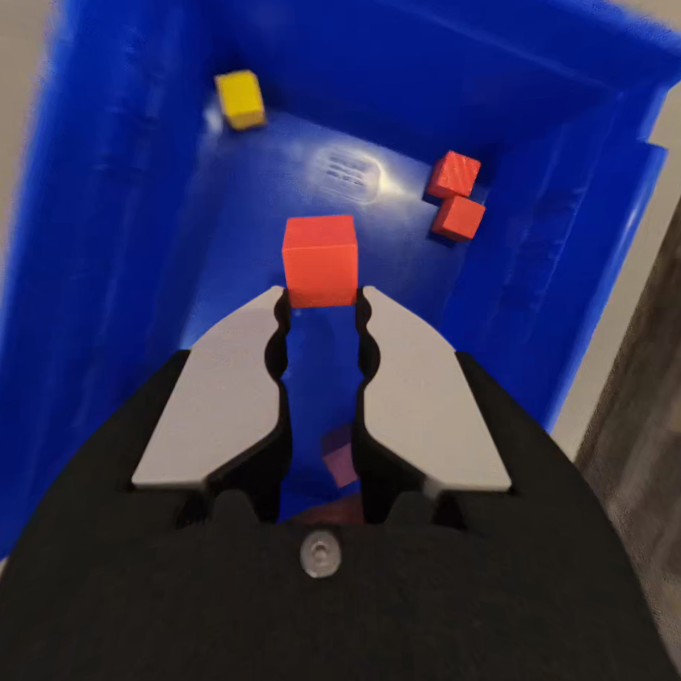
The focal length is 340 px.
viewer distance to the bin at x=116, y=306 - 17 cm.
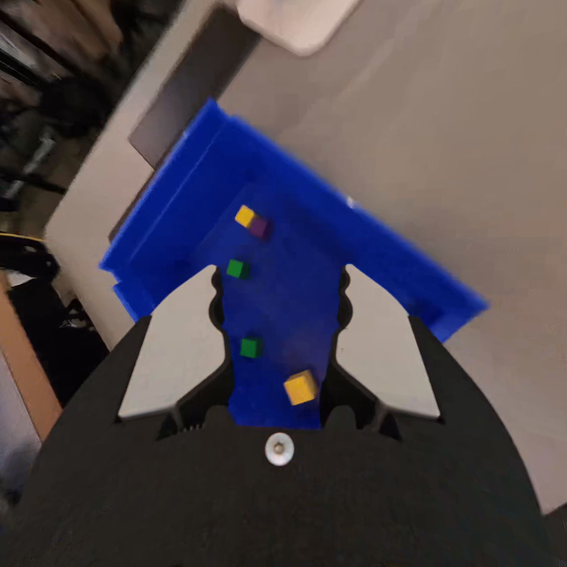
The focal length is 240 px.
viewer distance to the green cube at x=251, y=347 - 28 cm.
